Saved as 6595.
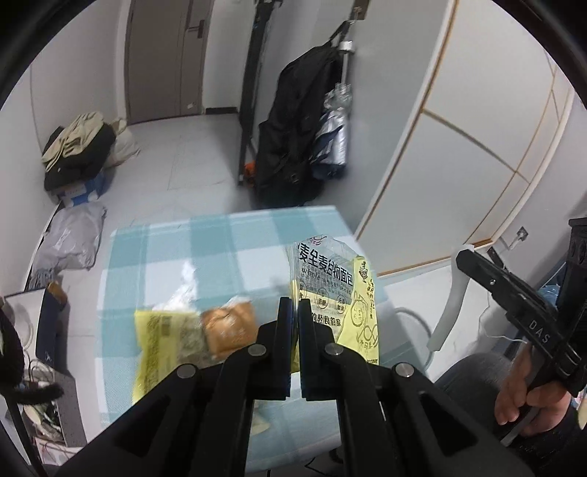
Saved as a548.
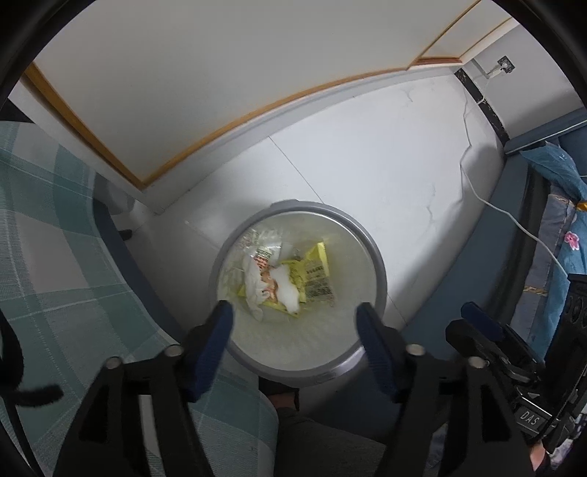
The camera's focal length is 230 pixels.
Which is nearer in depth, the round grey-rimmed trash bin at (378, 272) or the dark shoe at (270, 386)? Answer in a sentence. The round grey-rimmed trash bin is the nearer one.
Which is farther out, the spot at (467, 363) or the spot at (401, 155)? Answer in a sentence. The spot at (401, 155) is more distant.
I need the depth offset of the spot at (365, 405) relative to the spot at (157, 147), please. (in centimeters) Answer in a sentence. The spot at (365, 405) sits 12.4 cm further back.
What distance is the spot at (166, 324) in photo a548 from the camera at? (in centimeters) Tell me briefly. Estimated at 25.3 cm.
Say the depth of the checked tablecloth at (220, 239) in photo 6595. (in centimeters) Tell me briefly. Maybe 35.3 cm.
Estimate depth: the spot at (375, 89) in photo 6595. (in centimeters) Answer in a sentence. The camera is 34.4 cm from the spot at (375, 89) in photo 6595.
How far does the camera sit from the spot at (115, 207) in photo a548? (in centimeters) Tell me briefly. About 31.7 cm from the camera.
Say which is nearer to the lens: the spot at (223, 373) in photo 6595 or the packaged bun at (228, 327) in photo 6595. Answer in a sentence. That would be the spot at (223, 373) in photo 6595.
